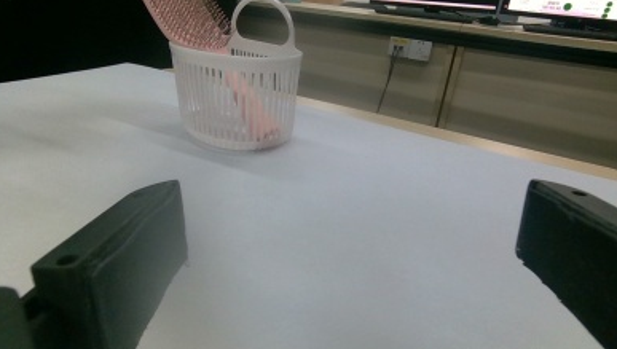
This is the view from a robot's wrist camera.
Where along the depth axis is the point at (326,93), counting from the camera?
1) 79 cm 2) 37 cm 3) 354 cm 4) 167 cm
4)
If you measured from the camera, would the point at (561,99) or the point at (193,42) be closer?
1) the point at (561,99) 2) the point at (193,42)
2)
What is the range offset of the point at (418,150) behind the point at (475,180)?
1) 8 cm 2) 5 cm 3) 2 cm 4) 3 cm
2)
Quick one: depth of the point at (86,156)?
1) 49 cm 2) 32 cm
2)
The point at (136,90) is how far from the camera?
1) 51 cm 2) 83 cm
1)
